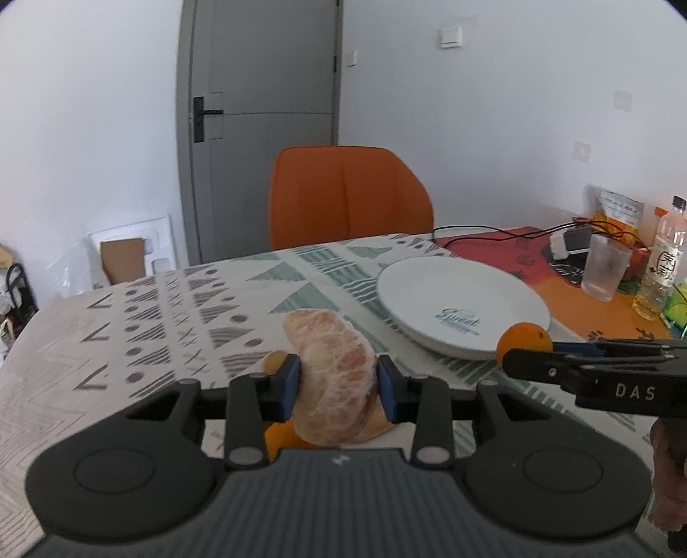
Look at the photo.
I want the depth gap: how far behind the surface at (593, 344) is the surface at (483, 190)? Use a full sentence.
The offset in depth of the surface at (483, 190) relative to the surface at (593, 344) is 78.9 cm.
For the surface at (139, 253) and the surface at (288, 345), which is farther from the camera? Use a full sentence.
Between the surface at (139, 253) and the surface at (288, 345), the object deeper in the scene is the surface at (139, 253).
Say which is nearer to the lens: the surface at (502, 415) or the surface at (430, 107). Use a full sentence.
In the comparison between the surface at (502, 415) and the surface at (430, 107), the closer to the camera is the surface at (502, 415).
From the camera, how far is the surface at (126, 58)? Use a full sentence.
From where the picture was taken, the surface at (126, 58) is about 95.4 cm away.
